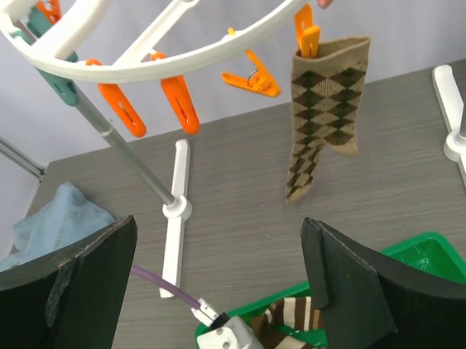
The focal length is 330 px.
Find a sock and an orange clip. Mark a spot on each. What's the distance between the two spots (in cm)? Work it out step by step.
Sock: pixel (321, 107), depth ≈ 36.7 cm
Orange clip: pixel (306, 39), depth ≈ 27.6 cm
Difference across the image ≈ 5.3 cm
Depth difference = 36.7 - 27.6 = 9.1 cm
Total distance = sqrt(difference across the image^2 + depth difference^2) = sqrt(5.3^2 + 9.1^2) = 10.5 cm
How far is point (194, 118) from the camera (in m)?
0.285
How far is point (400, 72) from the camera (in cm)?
66.8
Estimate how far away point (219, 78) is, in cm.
70.9
